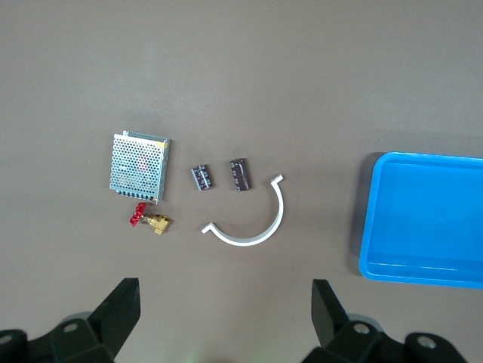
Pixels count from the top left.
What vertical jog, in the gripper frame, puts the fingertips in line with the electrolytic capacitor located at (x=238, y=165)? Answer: Up 2.5 inches.
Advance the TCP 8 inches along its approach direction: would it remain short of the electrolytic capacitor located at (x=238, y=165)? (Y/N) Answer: Y.
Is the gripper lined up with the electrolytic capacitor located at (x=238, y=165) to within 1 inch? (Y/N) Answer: N.
